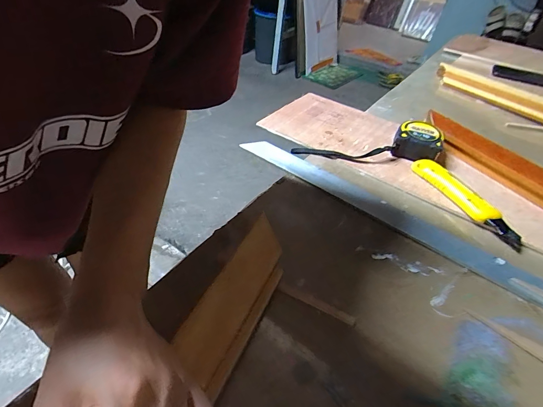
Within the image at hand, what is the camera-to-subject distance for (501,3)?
2201 mm

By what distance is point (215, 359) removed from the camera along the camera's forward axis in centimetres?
26.4

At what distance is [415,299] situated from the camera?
1.170 feet

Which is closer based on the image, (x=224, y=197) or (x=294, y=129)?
(x=294, y=129)

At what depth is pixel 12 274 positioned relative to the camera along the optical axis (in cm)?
49.8

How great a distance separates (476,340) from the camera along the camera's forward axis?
327 millimetres

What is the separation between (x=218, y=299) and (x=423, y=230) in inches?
11.06

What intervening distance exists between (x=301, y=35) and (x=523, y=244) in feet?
8.656

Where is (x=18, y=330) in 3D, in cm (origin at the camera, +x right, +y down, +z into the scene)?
(-81.4, 40.8, 99.7)

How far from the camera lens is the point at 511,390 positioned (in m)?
0.298

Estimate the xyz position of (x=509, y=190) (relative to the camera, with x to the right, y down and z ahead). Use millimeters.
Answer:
(342, -19, 509)

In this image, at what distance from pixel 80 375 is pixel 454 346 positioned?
31.1 centimetres

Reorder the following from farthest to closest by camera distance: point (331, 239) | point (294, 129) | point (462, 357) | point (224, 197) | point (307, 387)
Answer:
point (224, 197) → point (294, 129) → point (331, 239) → point (462, 357) → point (307, 387)

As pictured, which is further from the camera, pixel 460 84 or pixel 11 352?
pixel 11 352

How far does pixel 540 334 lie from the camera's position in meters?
0.339

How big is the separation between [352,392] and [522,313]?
0.208 meters

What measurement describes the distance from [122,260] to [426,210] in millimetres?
399

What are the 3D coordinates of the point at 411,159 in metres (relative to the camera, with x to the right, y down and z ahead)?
(0.211, -0.068, 0.524)

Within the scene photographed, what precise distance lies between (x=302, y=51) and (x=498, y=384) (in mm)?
2787

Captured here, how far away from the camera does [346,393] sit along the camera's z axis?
0.278 m

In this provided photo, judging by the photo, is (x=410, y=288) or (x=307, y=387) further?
(x=410, y=288)

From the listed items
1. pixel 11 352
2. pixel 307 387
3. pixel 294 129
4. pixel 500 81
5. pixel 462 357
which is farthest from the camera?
pixel 11 352

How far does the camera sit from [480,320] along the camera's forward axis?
13.55 inches
